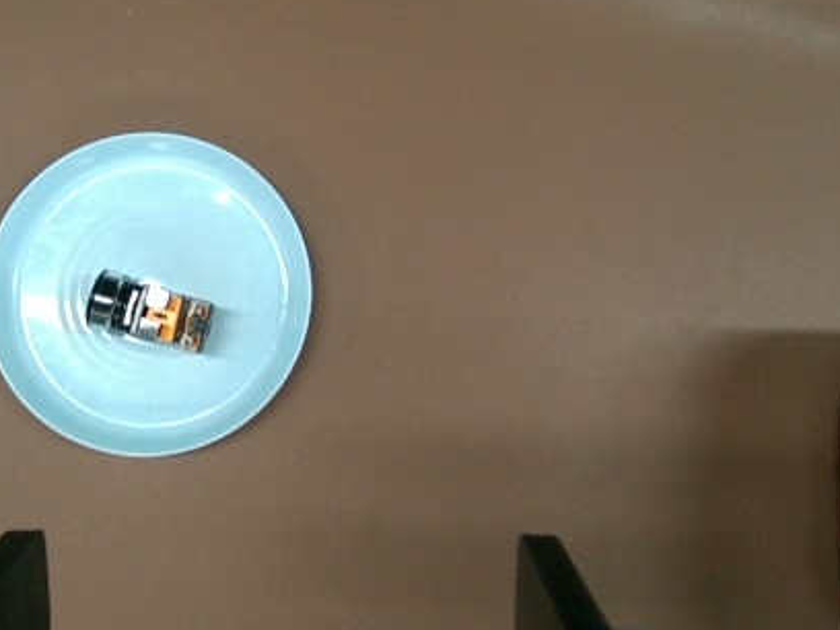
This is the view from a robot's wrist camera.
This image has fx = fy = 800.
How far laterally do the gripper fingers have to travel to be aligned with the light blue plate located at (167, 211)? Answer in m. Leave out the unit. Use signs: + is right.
-0.09
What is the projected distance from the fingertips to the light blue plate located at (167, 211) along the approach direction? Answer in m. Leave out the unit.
0.32
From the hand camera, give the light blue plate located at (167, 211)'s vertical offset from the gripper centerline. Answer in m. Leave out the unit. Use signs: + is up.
0.07
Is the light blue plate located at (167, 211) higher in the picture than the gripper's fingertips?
yes
